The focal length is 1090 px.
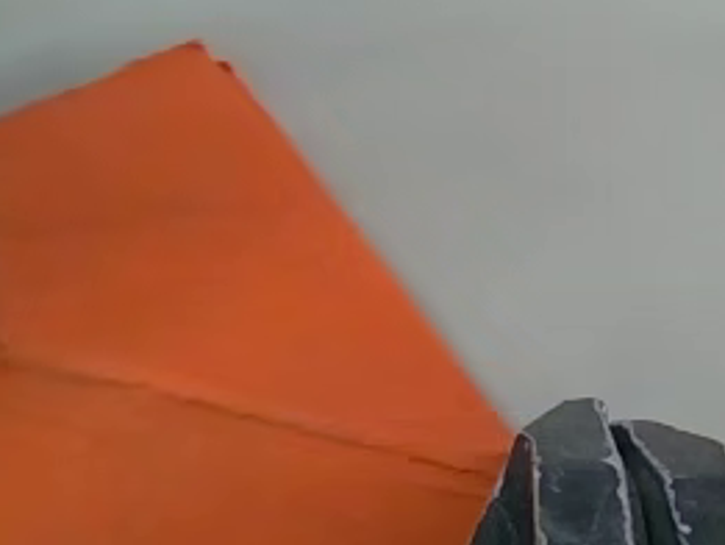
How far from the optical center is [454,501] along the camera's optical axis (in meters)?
0.101

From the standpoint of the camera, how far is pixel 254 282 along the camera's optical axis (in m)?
0.119

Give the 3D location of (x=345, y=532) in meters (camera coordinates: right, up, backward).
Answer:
(-0.001, -0.024, -0.100)

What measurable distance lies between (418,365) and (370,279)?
12 mm

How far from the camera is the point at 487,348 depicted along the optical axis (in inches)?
4.41

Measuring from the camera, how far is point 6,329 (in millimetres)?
115

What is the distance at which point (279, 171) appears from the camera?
0.129 m

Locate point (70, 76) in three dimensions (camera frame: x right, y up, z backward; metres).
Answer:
(-0.035, 0.024, -0.141)

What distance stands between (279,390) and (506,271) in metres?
0.028

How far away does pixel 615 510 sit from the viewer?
0.231ft

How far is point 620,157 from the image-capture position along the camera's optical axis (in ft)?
0.425

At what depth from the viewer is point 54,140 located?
0.133 meters

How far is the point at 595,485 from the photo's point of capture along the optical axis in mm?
74

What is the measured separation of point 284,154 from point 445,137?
0.063 ft

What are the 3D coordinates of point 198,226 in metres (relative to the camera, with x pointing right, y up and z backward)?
(-0.017, 0.005, -0.124)

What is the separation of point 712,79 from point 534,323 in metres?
0.049
